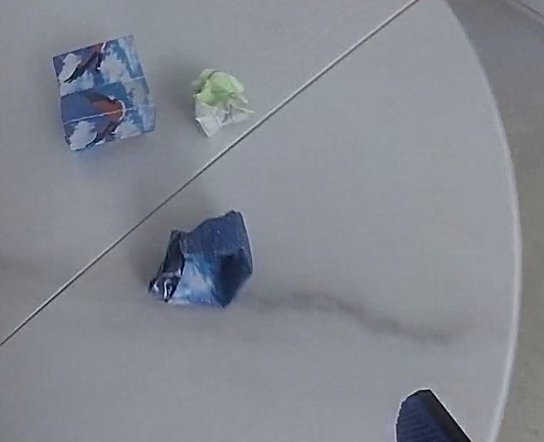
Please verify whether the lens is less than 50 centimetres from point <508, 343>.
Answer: Yes
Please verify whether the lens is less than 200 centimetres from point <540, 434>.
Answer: Yes
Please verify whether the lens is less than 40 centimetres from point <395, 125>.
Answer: Yes
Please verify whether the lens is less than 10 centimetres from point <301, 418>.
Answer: No
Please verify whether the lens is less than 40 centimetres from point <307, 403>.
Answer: Yes
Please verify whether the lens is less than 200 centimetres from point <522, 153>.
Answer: Yes
